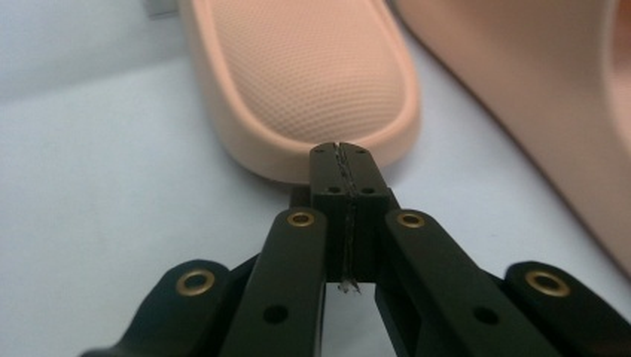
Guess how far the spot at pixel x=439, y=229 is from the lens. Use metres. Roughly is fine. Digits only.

0.07

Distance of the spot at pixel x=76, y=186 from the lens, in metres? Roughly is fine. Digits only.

0.12

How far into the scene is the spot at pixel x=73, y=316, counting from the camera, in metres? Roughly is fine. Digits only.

0.10

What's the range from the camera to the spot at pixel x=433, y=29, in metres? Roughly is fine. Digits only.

0.17

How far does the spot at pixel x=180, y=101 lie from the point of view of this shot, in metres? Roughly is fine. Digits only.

0.15

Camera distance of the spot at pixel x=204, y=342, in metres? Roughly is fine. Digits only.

0.05

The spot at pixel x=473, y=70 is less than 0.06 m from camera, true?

No.

